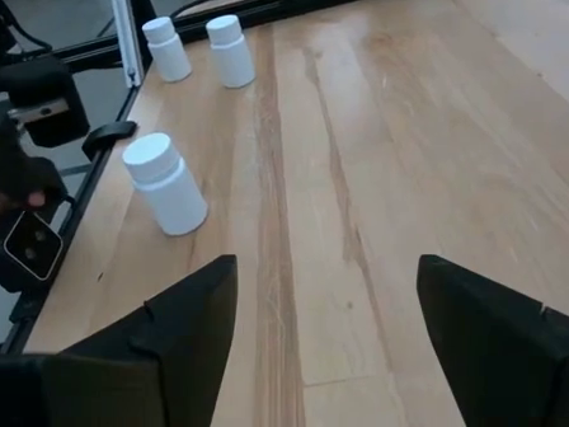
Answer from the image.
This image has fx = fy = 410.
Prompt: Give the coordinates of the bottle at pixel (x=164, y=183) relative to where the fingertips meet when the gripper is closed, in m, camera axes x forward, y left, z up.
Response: [0.178, 0.095, 0.030]

